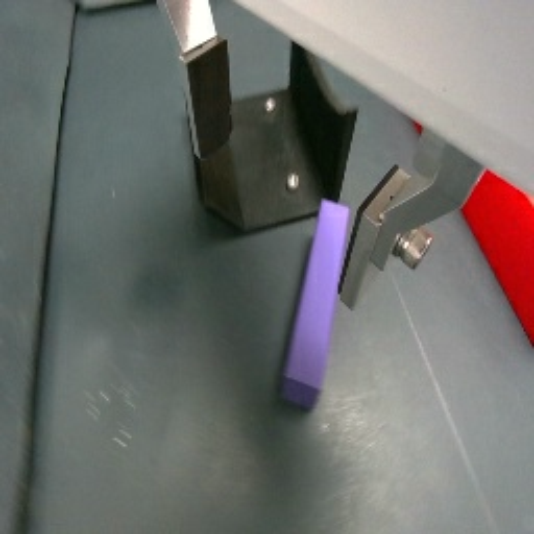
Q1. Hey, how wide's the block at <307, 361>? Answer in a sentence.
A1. The block at <307, 361> measures 0.021 metres across.

